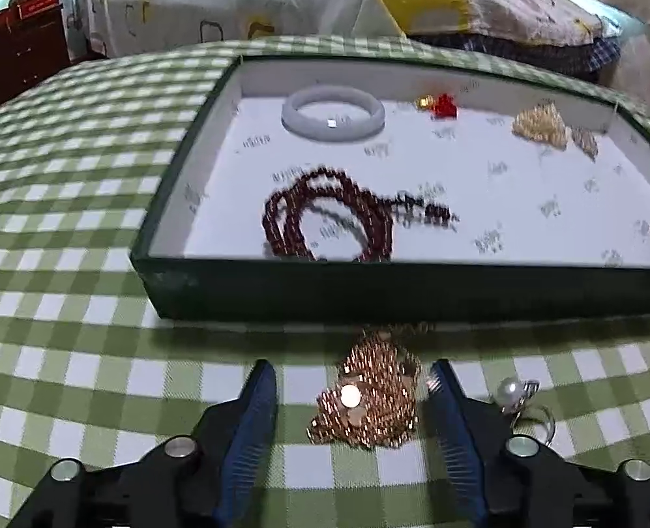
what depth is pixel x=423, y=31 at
About 51.3 centimeters
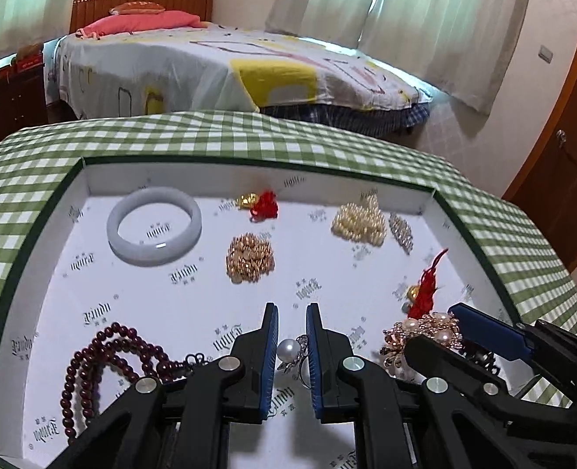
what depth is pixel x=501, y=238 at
About 30.5 centimeters
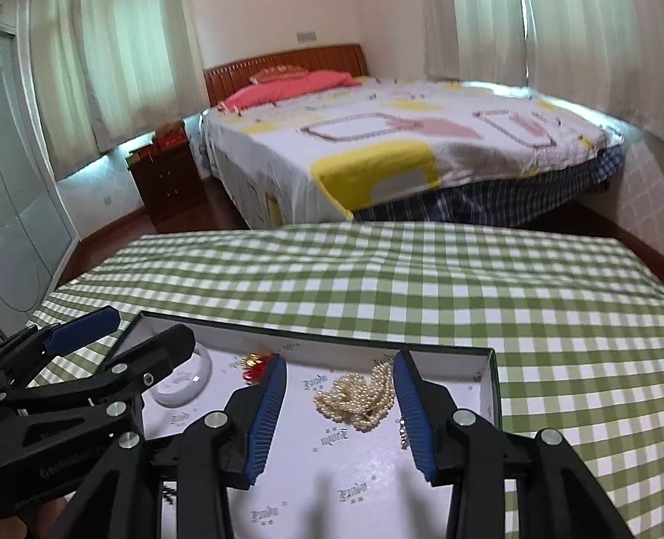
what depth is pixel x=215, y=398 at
About 22.1 centimeters
